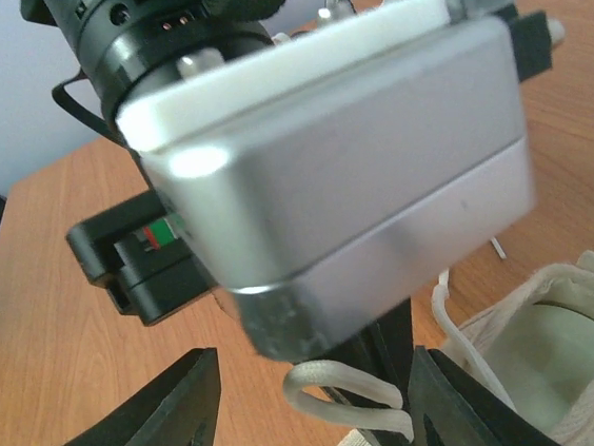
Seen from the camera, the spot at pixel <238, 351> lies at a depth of 10.7 in.
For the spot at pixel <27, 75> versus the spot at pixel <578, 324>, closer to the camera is the spot at pixel <578, 324>.
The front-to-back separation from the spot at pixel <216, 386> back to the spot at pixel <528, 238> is 6.0 in.
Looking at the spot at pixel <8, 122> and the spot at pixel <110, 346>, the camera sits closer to the spot at pixel <110, 346>.
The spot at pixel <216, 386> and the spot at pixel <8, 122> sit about 26.1 in from each other.
